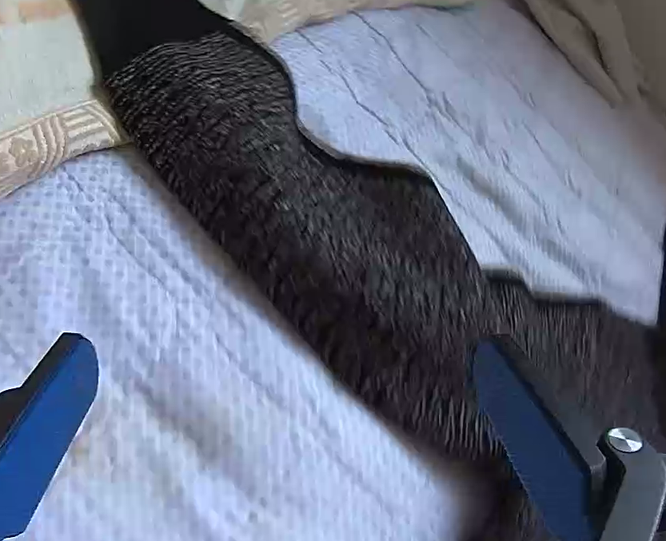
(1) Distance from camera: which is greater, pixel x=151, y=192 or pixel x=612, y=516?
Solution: Farther: pixel x=151, y=192
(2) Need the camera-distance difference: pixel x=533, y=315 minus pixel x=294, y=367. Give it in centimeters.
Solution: I'd say 9.2 cm.
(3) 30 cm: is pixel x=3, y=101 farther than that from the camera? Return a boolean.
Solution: False
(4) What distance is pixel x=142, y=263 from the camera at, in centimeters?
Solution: Roughly 25.0 cm.
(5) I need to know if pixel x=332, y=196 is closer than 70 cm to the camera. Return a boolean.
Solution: True
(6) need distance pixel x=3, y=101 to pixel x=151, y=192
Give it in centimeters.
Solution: I get 10.1 cm.
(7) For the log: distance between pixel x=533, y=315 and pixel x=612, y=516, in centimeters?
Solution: About 33.2 cm, straight-line.
